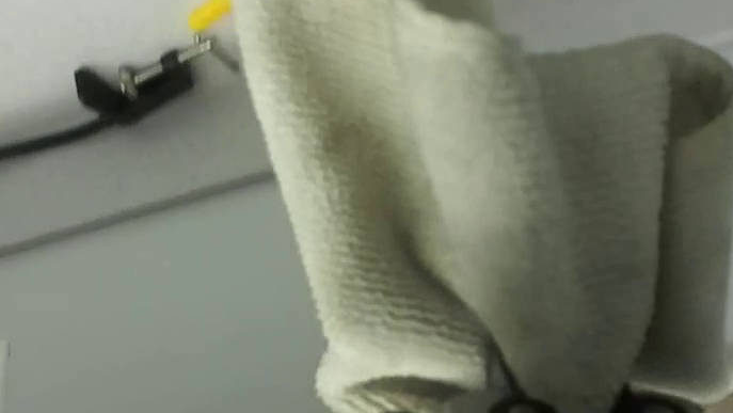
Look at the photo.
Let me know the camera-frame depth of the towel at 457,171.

The camera is 14.3 centimetres from the towel at 457,171.

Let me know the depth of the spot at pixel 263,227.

The camera is 60.3 centimetres from the spot at pixel 263,227.

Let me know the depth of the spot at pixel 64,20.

The camera is 62.9 centimetres from the spot at pixel 64,20.

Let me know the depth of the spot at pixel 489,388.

The camera is 14.8 centimetres from the spot at pixel 489,388.

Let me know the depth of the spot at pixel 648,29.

The camera is 56.3 centimetres from the spot at pixel 648,29.

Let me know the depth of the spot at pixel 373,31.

The camera is 15.6 centimetres from the spot at pixel 373,31.

